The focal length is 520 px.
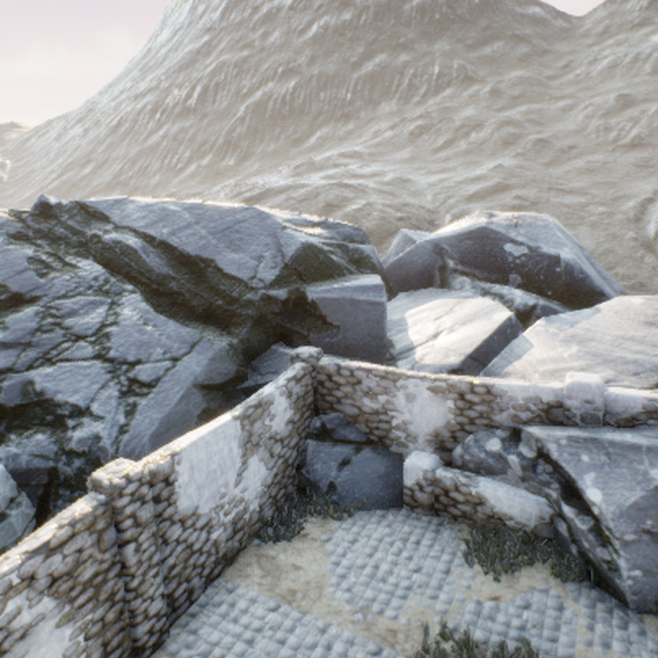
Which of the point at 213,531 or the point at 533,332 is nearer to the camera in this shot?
the point at 213,531

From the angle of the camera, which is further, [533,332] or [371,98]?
[371,98]

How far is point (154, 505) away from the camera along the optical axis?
29.5ft

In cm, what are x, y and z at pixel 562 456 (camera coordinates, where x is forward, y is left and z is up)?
(1060, -456, -245)

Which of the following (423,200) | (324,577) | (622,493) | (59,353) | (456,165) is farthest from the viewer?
(456,165)

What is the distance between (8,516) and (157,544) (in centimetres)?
403

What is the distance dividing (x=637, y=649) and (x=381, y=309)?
30.3 ft

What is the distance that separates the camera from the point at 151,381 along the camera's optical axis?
12746 mm

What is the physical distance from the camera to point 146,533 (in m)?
8.71

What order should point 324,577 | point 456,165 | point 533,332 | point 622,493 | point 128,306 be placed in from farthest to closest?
point 456,165 → point 533,332 → point 128,306 → point 324,577 → point 622,493

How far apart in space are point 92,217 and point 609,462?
16.1 m

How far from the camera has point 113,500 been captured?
814cm

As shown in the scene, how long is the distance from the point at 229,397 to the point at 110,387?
307 centimetres

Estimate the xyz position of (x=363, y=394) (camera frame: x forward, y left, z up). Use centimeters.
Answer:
(1303, -83, -155)

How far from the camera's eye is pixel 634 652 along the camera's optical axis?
8.86m

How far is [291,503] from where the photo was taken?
41.8ft

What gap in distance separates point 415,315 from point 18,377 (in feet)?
38.6

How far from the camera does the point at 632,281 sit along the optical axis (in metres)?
30.0

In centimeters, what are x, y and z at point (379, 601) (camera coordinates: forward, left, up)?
(1002, -91, -491)

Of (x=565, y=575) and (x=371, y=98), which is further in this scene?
(x=371, y=98)

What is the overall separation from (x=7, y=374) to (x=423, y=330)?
11.5 metres

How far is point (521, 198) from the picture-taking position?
133 ft

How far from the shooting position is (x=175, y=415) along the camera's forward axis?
12335 mm
